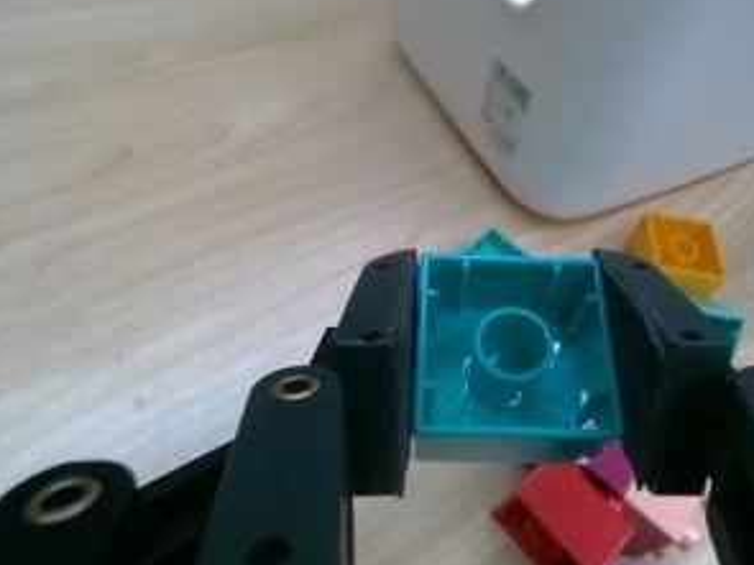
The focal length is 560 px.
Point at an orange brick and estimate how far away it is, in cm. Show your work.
Position in the image: (678, 246)
Edges: (641, 216), (724, 276)
Size in the image = √((724 − 641)² + (276 − 216)²) = 102 px
Physical size ≈ 4.2 cm
Distance from the camera = focal length × physical size / size in the image = 560 × 4.2 / 102 = 23.1 cm
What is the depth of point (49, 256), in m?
0.20
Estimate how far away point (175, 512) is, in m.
0.06
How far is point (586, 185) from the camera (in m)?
0.23
